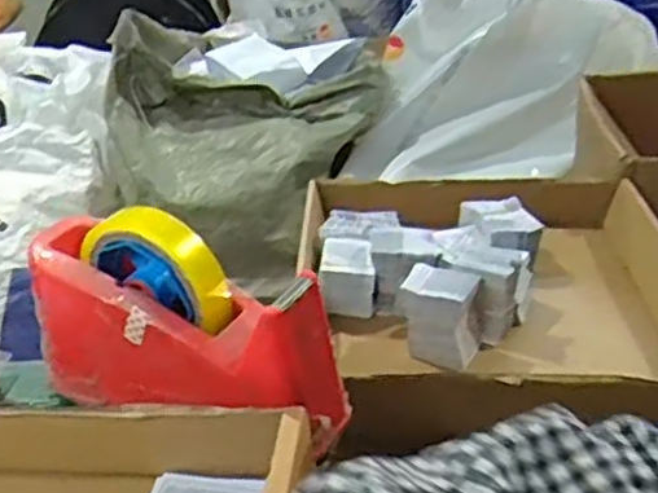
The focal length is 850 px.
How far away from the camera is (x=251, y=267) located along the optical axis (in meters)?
1.247

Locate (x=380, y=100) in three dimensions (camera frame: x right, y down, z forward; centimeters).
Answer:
(8.5, -24.8, 146.0)

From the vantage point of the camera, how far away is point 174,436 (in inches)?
18.01

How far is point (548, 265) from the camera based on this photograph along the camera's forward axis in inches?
37.00

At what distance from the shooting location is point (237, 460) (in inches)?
18.13

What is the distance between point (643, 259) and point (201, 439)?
59.0cm

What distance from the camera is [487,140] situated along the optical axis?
1.458 m

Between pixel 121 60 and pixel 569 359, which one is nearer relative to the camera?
pixel 569 359

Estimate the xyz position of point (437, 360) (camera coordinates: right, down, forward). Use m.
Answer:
(0.097, 0.103, 0.775)

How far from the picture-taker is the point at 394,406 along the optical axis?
697mm

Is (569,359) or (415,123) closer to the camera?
(569,359)

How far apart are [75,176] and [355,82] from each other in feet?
1.580

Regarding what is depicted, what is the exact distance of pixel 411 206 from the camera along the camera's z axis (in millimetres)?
1018

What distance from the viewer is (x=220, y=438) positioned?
0.454 m

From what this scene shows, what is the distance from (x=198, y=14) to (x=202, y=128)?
800mm

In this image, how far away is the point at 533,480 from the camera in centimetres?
30.9

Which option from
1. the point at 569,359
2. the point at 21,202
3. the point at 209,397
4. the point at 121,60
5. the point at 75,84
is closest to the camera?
the point at 209,397

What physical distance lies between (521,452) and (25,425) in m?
0.286

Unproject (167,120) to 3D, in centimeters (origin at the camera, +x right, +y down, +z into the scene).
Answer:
(-27.5, -21.4, 143.4)

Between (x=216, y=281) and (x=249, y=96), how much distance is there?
983 millimetres

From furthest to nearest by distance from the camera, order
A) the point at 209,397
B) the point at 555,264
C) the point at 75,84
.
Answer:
the point at 75,84 → the point at 555,264 → the point at 209,397

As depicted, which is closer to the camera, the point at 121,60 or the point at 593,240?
the point at 593,240

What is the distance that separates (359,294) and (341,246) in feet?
0.219
